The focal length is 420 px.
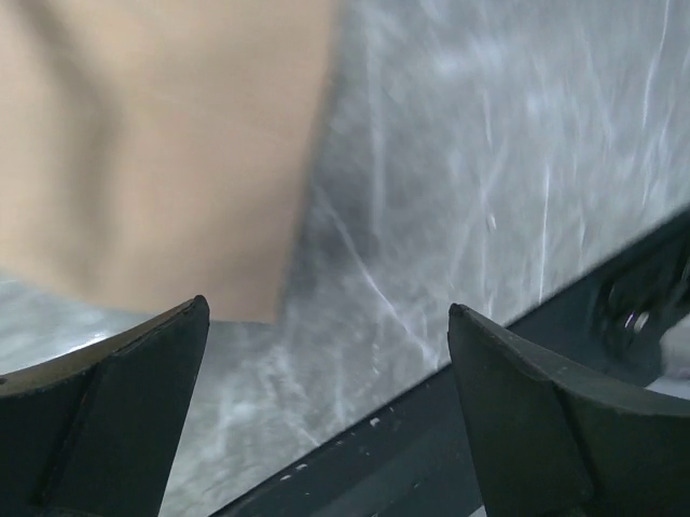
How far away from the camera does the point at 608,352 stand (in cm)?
33.0

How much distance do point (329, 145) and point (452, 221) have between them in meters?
0.091

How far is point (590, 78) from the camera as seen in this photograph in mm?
281

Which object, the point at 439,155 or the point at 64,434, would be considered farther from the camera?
the point at 439,155

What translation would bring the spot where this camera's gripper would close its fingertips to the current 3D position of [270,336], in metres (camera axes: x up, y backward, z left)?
(-0.024, -0.086, 0.035)

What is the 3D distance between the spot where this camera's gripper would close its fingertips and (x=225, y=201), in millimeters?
97

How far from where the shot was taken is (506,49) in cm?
25.5

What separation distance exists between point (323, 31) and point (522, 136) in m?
0.142

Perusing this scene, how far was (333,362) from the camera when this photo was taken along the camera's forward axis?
0.827 feet

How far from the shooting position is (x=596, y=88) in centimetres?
28.4

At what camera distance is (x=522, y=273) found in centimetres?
29.0

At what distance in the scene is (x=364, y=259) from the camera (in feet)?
0.811

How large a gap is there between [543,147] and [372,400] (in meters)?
0.200

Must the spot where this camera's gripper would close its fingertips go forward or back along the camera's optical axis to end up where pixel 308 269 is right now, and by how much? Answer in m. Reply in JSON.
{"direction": "forward", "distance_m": 0.087}

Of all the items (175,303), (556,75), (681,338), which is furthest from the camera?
(681,338)

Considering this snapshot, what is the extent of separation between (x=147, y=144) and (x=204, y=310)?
3.84 inches

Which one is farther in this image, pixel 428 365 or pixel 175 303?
pixel 428 365

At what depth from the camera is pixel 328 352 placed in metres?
0.250

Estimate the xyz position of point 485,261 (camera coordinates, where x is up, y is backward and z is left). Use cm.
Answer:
(0.0, -27.7, -9.4)

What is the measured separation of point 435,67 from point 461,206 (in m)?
0.083

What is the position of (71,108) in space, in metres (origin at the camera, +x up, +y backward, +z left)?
(0.068, -0.185, 0.120)

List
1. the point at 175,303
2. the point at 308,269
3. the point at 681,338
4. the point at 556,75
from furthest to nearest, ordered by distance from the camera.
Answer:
the point at 681,338 > the point at 556,75 > the point at 308,269 > the point at 175,303

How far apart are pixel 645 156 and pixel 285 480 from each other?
0.340 meters

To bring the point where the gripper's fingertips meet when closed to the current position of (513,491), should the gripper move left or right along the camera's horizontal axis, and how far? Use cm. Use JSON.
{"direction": "right", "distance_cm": 4.3}

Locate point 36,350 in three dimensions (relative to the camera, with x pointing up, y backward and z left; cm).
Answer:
(-4.2, -19.7, 14.5)

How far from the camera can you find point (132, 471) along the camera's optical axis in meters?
0.098

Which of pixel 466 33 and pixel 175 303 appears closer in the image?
pixel 175 303
